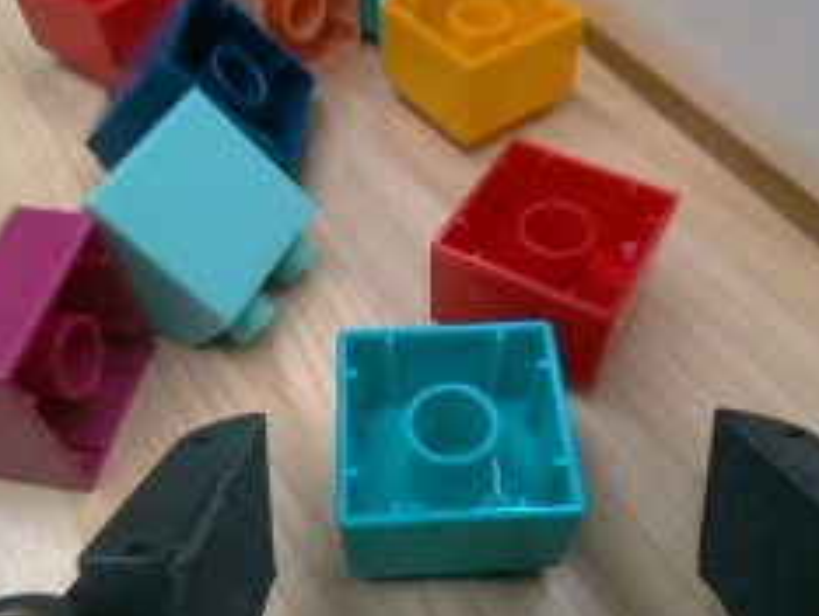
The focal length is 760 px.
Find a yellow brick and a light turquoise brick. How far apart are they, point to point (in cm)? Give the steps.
Yellow brick: at (481, 54), depth ≈ 16.1 cm
Light turquoise brick: at (208, 218), depth ≈ 12.7 cm
Gap across the image ≈ 6.5 cm
Depth gap = 16.1 - 12.7 = 3.4 cm
Distance = √(gap across the image² + depth gap²) = √(6.5² + 3.4²) = 7.3 cm
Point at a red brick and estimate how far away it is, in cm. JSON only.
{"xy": [558, 253], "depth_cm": 12.2}
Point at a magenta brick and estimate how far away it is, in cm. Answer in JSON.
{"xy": [22, 351], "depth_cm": 10.2}
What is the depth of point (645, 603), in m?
0.114
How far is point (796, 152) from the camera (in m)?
0.146
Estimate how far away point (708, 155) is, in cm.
16.9
